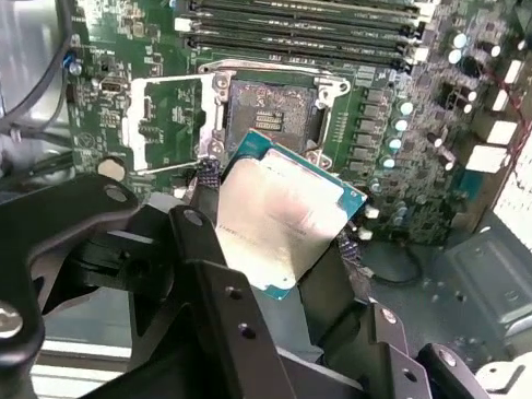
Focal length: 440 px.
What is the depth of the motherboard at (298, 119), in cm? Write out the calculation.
Actual size ≈ 30.5 cm
Edge pixels: (70, 119), (516, 119)
Size in the image = 516 - 70 = 446 px
Depth = focal length × actual size / size in the image = 440 × 30.5 / 446 = 30.1 cm
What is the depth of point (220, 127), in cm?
30.4
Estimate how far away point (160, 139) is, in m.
0.319
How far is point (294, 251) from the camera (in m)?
0.151
